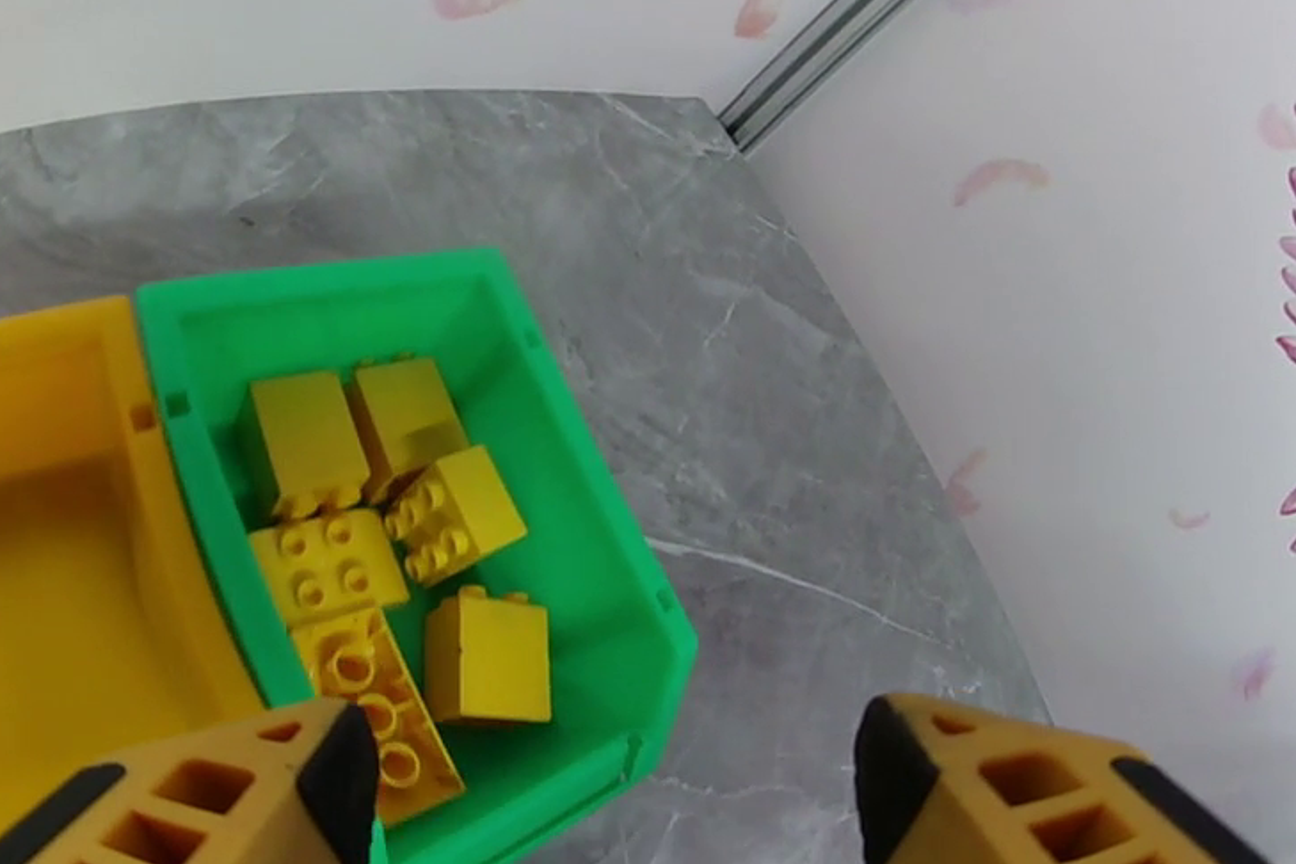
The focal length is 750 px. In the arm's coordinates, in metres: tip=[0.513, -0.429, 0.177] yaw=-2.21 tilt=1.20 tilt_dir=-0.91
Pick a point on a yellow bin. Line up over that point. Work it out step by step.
Yellow bin: pixel (80, 642)
Going straight down, the gripper lands at: (337, 772)
Error right in the image ≈ -0.090 m
Error up in the image ≈ 0.018 m
Image right, in the arm's axes = (cos(yaw), sin(yaw)) = (cos(-2.21), sin(-2.21)) = (-0.597, -0.803)
Image up, in the arm's axes = (-sin(yaw), cos(yaw)) = (0.803, -0.597)
Move = error right × image right + error up × image up = -0.090 × (-0.597, -0.803) + 0.018 × (0.803, -0.597) = (0.068, 0.062) m
New position = tip + move = (0.513, -0.429) + (0.068, 0.062) = (0.581, -0.367) m
Length of the move = √(0.068² + 0.062²) = 0.092 m
Lined up before the move (within 0.02 m)? 0.092 ≥ 0.02, so no
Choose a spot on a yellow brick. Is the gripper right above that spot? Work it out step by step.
Yellow brick: pixel (486, 646)
Going straight down, the gripper lands at: (337, 772)
Error right in the image ≈ 0.035 m
Error up in the image ≈ 0.046 m
Image right, in the arm's axes = (cos(yaw), sin(yaw)) = (cos(-2.21), sin(-2.21)) = (-0.597, -0.803)
Image up, in the arm's axes = (-sin(yaw), cos(yaw)) = (0.803, -0.597)
Move = error right × image right + error up × image up = 0.035 × (-0.597, -0.803) + 0.046 × (0.803, -0.597) = (0.016, -0.056) m
New position = tip + move = (0.513, -0.429) + (0.016, -0.056) = (0.529, -0.485) m
Length of the move = √(0.016² + (-0.056)²) = 0.058 m
Lined up (within 0.02 m)? 0.058 ≥ 0.02, so no
